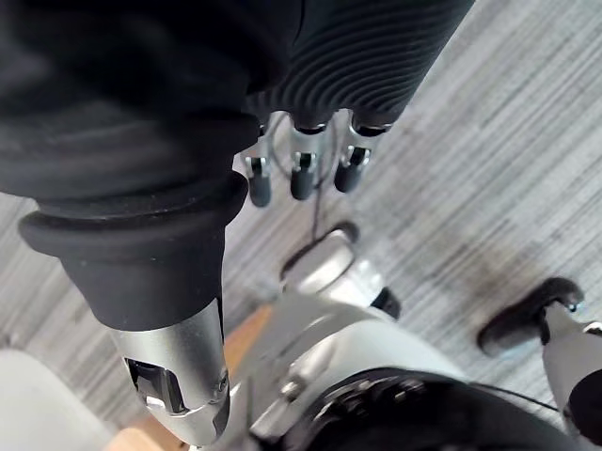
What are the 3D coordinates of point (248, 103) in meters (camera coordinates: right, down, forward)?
(-0.011, -0.033, 0.070)

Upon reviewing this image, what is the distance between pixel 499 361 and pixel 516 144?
15.89 inches

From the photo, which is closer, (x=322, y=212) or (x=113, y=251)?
(x=113, y=251)

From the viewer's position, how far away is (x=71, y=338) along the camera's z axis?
71.8cm

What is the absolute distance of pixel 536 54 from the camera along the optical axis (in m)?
0.492

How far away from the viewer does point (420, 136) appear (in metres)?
0.536

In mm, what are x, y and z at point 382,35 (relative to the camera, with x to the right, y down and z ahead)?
(20, -45, 63)

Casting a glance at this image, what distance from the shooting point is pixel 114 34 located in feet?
0.112

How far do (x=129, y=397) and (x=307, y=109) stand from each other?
2.794 ft

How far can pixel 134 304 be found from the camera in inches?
2.41

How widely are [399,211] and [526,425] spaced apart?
19.11 inches

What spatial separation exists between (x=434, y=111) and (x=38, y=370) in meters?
1.075

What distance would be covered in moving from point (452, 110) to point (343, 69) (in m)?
0.565

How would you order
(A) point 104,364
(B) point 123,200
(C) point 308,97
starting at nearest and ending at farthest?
(B) point 123,200
(C) point 308,97
(A) point 104,364

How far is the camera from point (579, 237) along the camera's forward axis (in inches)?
19.72

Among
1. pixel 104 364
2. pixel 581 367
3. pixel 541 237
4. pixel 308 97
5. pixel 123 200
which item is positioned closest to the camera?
pixel 123 200

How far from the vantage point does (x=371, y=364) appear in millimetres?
148

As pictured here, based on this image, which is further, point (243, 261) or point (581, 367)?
point (243, 261)

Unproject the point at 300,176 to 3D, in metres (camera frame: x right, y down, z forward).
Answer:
(0.004, -0.037, 0.169)

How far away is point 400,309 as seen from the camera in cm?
56.6

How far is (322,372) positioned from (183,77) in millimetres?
155

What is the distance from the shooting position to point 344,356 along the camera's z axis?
0.523 ft

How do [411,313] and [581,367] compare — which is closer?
[581,367]
